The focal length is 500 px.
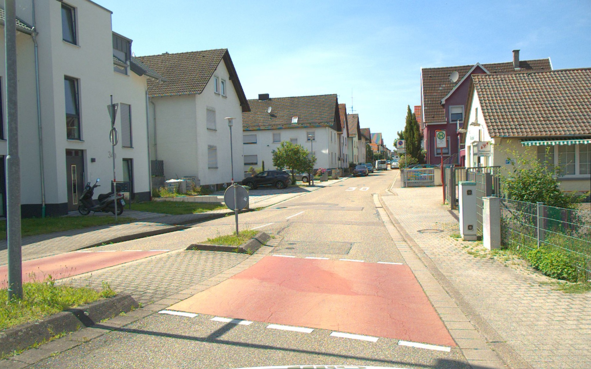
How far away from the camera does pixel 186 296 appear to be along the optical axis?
22.4ft

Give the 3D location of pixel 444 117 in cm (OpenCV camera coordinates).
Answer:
(1314, -555, 4547)

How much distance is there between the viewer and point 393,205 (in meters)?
23.7

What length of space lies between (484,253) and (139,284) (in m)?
6.68

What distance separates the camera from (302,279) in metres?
7.93

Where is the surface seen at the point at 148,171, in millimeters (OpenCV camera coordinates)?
(-8773, -573, 28762)

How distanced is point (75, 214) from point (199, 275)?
13.8 meters

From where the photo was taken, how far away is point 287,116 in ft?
230

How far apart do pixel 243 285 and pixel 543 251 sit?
518 centimetres

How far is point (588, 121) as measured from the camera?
23301 millimetres

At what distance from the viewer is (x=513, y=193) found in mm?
11243

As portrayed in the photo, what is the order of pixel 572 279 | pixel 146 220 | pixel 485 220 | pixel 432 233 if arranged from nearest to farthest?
1. pixel 572 279
2. pixel 485 220
3. pixel 432 233
4. pixel 146 220

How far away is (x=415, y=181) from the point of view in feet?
125

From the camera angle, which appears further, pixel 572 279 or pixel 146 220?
pixel 146 220

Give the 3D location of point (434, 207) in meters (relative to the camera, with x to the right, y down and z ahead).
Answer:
(5.89, 1.07, 21.80)

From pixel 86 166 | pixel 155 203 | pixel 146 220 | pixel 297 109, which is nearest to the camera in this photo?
pixel 146 220

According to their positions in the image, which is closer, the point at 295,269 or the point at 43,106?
the point at 295,269

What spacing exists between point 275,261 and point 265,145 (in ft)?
198

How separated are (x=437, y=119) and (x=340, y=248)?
36.8 metres

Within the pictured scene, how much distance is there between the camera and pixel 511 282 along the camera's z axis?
7.62 meters

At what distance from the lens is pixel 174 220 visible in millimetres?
18757

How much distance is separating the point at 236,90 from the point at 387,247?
113ft

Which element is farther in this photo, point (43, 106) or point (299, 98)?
point (299, 98)
